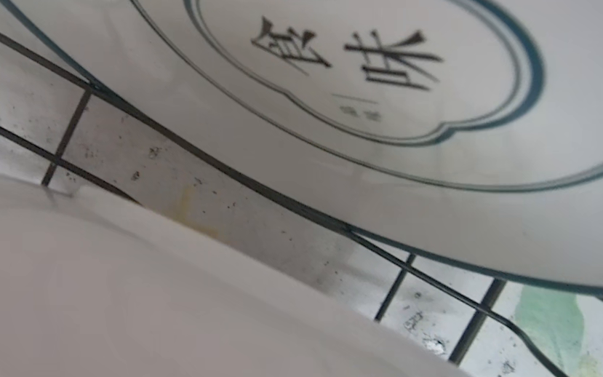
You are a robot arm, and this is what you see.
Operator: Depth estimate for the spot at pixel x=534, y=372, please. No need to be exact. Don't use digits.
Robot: Two hundred forty-three millimetres.
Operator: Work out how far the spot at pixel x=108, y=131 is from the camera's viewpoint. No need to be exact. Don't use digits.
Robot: One hundred eighty-five millimetres.
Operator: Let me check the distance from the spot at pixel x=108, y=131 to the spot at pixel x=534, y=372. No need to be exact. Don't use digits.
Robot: Two hundred sixteen millimetres.
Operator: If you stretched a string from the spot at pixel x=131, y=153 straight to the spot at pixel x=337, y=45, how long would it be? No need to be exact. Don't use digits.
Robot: One hundred twenty-one millimetres.
